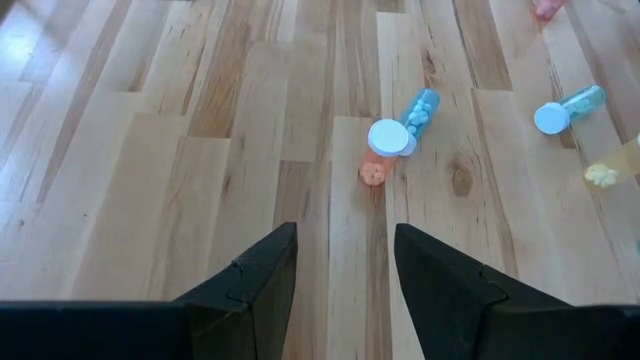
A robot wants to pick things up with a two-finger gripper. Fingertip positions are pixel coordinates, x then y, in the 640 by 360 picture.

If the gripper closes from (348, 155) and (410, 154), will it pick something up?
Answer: Yes

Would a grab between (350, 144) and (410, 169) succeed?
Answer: Yes

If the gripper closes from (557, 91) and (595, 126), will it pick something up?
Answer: Yes

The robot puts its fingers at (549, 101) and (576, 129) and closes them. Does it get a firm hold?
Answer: Yes

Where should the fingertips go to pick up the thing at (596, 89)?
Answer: [[550, 96], [581, 131]]

